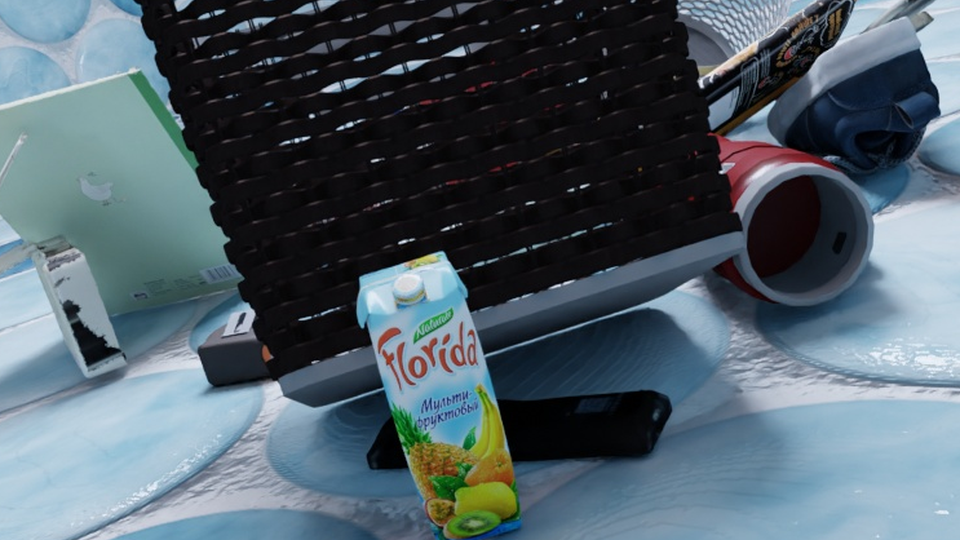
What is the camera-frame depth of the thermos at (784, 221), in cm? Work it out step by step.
Edge pixels: (792, 149), (792, 306)
Physical size parallel to the image plane ≈ 9.6 cm
Apparent size = 306 - 149 = 157 px
Focal length ≈ 1190 px
Distance from the camera = focal length × physical size / apparent size = 1190 × 9.6 / 157 = 72.8 cm
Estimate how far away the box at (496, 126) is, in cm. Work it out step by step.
Edge pixels: (434, 156), (565, 107)
Physical size parallel to the image plane ≈ 13.2 cm
Apparent size = √((565 - 434)² + (156 - 107)²) = 140 px
Distance from the camera = focal length × physical size / apparent size = 1190 × 13.2 / 140 = 112.2 cm
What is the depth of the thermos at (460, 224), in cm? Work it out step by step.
Edge pixels: (360, 301), (585, 231)
Physical size parallel to the image plane ≈ 16.8 cm
Apparent size = √((585 - 360)² + (301 - 231)²) = 236 px
Distance from the camera = focal length × physical size / apparent size = 1190 × 16.8 / 236 = 84.7 cm
